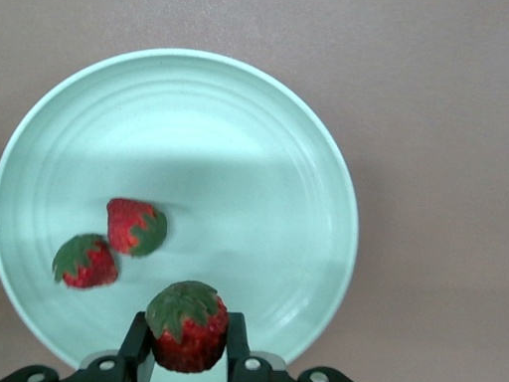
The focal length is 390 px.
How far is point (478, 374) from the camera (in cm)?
25.5
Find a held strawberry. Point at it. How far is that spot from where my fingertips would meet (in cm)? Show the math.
Where the fingertips would meet: at (188, 335), depth ≈ 16.4 cm
Held strawberry: at (187, 326), depth ≈ 13.9 cm
Forward = object depth - fingertip depth = 13.9 - 16.4 = -2.5 cm
Right of the fingertips ≈ 0.1 cm
Down from the fingertips ≈ -1.3 cm
Distance = sqrt(forward^2 + right^2 + down^2) = sqrt((-2.5)^2 + 0.1^2 + (-1.3)^2) = 2.8 cm
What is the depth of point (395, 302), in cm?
24.3
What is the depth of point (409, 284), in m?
0.241
